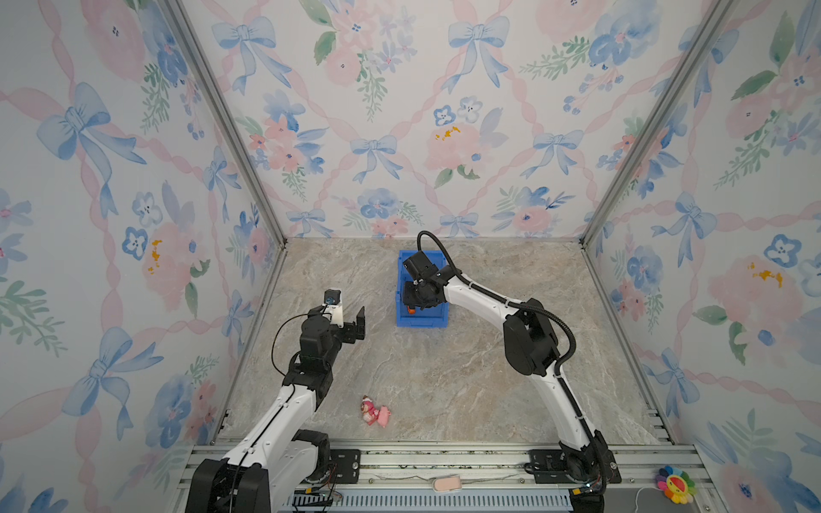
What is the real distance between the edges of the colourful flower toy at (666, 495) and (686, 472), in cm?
7.2
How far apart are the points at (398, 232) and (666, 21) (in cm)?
91.9
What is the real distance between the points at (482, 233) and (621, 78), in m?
0.613
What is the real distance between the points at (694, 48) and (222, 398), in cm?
149.6
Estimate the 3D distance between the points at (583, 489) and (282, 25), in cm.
127.3
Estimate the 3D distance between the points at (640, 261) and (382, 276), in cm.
81.6
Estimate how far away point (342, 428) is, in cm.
81.3
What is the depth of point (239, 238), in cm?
99.0
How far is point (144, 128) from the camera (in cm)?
62.6
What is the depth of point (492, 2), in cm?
71.8
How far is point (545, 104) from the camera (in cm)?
88.1
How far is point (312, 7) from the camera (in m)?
0.720
